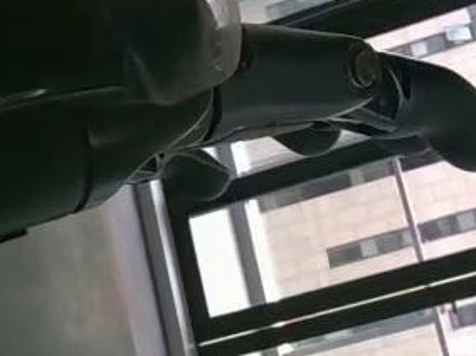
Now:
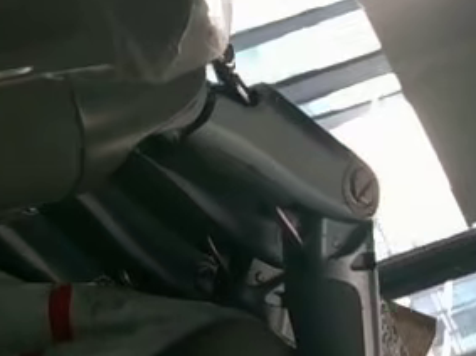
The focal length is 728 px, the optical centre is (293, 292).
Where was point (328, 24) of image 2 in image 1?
out of view
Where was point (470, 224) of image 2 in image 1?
out of view
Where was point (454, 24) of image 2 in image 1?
out of view
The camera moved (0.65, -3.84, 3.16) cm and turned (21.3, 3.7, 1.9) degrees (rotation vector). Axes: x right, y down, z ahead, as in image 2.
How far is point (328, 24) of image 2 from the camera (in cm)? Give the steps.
In image 1: out of view, so can't triangulate
Depth by eye ≈ 348.0 cm
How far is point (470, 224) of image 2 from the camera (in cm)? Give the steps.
In image 1: out of view, so can't triangulate
Depth by eye ≈ 277.2 cm
